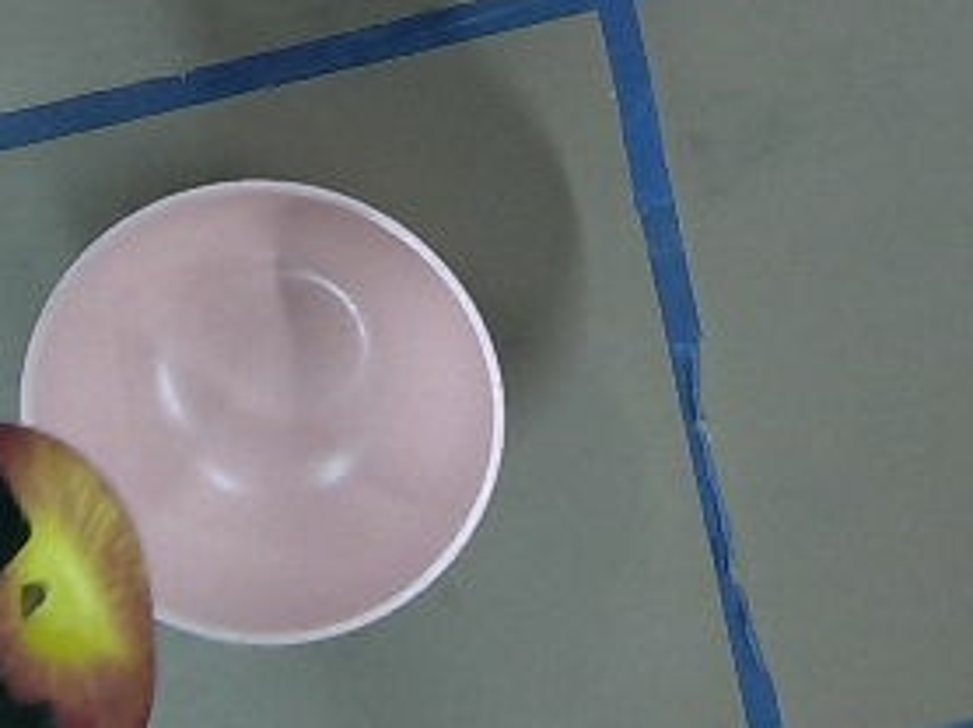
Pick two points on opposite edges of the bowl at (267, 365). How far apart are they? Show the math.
Physical span: about 12.3 cm
Edges: (144, 209), (409, 596)
Span in the image = sqrt((409 - 144)^2 + (596 - 209)^2) = 469 px
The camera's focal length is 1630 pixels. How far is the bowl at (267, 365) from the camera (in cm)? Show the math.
Depth = focal length * physical span / span in the image = 1630 * 12.3 / 469 = 42.7 cm
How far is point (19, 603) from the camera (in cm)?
28.3
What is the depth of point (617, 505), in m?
0.46
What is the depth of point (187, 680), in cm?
47.5
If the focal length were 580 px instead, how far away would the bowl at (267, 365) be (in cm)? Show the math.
Depth = focal length * physical span / span in the image = 580 * 12.3 / 469 = 15.2 cm
